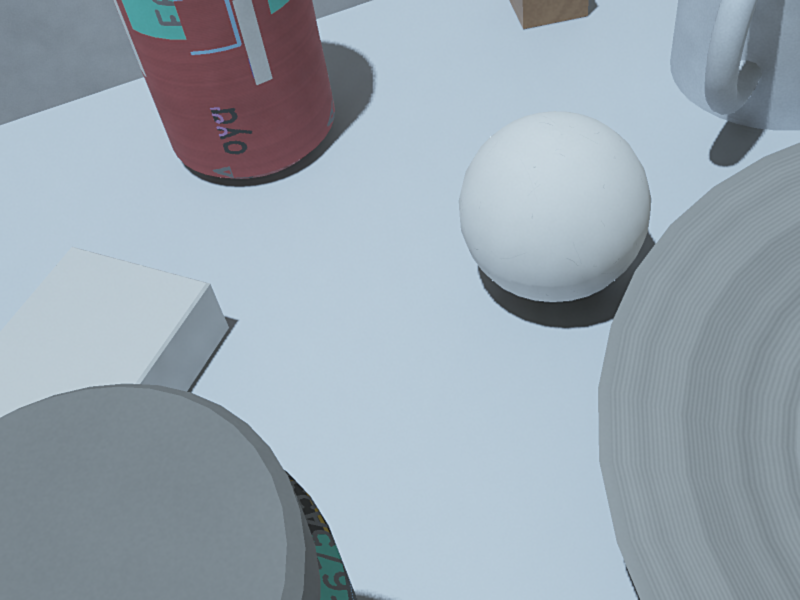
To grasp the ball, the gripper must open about five centimetres.
